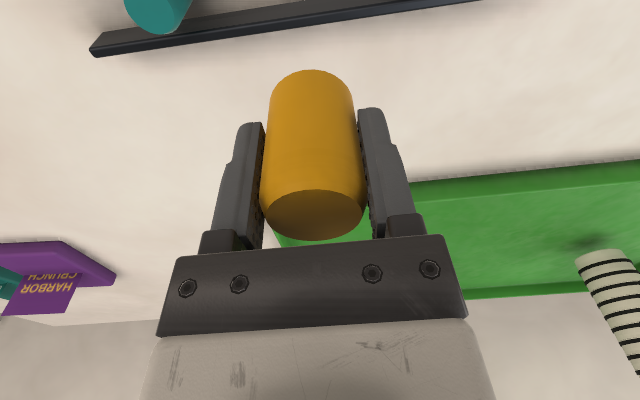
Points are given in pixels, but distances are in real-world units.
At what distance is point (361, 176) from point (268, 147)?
3.6 centimetres

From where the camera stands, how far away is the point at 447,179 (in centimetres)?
48.3

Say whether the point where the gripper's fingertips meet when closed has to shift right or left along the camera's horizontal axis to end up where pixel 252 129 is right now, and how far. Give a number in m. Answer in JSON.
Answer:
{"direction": "left", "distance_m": 0.024}

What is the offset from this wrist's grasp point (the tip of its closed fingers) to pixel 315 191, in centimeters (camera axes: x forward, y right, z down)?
(-3.7, 0.2, 2.8)

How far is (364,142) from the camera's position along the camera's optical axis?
0.348 feet

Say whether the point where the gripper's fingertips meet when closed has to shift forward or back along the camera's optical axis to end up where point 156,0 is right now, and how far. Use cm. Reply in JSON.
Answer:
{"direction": "forward", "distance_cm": 8.4}

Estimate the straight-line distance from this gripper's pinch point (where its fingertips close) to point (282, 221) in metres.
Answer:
0.046

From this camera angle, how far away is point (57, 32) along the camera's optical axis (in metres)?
0.283

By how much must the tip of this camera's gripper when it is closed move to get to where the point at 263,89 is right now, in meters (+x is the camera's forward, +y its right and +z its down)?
(0.214, -0.063, -0.100)

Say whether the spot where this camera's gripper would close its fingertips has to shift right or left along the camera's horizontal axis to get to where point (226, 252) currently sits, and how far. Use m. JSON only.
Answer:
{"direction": "left", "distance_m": 0.021}

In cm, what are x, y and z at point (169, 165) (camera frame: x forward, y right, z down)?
(44.1, -23.0, -5.3)

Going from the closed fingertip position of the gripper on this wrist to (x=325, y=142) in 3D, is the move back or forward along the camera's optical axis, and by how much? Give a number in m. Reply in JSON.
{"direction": "back", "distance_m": 0.030}

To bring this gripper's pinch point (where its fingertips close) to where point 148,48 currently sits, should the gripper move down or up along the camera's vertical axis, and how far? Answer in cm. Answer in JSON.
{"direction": "up", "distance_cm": 10.8}

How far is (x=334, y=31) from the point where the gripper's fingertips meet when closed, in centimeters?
21.6

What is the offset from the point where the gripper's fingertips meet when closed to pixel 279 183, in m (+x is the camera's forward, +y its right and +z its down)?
(-0.035, -0.009, 0.025)

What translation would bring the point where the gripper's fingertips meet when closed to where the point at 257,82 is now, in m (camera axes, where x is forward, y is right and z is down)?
(0.207, -0.069, -0.105)

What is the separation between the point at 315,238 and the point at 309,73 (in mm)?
69

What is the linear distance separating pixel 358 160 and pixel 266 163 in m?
0.033

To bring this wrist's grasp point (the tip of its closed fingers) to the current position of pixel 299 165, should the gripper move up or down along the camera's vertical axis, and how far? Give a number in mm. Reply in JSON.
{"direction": "down", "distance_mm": 20}

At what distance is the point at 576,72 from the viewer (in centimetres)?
33.6
